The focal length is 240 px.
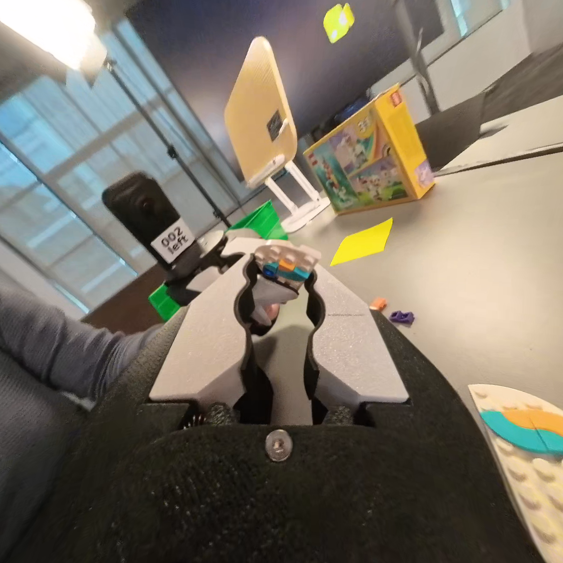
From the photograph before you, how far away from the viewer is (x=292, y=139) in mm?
509

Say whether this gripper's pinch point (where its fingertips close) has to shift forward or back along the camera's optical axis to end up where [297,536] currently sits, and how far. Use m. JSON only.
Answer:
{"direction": "back", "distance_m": 0.114}

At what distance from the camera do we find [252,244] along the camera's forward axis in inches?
7.35

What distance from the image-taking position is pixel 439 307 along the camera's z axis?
17.5 cm

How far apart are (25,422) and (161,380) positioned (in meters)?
0.353

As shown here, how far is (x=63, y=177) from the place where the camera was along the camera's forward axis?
2.514m

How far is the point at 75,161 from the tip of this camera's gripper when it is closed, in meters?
3.443

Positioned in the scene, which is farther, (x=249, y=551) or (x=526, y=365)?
(x=526, y=365)

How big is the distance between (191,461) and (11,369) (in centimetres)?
41.1

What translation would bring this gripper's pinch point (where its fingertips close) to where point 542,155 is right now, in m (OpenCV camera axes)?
(0.270, -0.116, 0.091)

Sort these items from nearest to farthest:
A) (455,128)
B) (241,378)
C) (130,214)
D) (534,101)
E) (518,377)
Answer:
(241,378) < (518,377) < (130,214) < (455,128) < (534,101)

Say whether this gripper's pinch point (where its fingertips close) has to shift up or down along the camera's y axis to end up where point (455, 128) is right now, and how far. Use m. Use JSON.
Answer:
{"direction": "up", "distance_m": 0.253}

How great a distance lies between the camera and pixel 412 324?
0.176 metres

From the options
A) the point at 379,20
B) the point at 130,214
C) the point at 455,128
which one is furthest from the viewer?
the point at 379,20

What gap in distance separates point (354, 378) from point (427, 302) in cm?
15.0

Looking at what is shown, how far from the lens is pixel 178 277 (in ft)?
0.695

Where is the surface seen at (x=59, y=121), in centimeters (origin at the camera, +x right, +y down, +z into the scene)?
(-224.0, -161.3, 238.2)

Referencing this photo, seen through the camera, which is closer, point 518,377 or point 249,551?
point 249,551

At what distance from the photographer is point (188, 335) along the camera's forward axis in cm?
8.2

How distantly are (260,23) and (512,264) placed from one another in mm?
1875

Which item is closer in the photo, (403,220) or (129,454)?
(129,454)

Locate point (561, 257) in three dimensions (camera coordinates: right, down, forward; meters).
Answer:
(0.177, -0.015, 0.149)

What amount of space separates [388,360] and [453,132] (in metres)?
0.516

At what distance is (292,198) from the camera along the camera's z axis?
10.063ft

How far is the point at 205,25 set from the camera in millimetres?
1283

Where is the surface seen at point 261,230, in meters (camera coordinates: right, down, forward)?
(-0.042, -0.105, 0.490)

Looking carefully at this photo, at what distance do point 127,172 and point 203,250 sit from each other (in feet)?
10.387
